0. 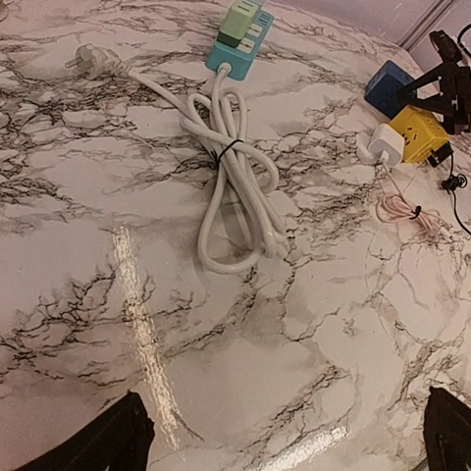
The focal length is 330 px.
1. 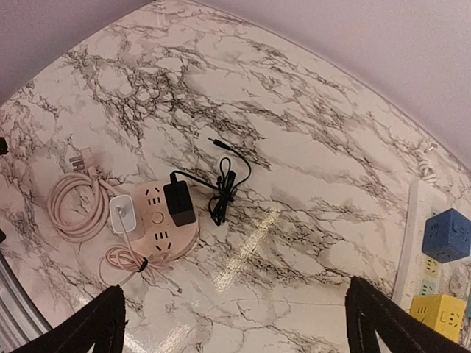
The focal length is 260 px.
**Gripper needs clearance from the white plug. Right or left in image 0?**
left

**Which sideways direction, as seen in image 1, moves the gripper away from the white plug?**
right

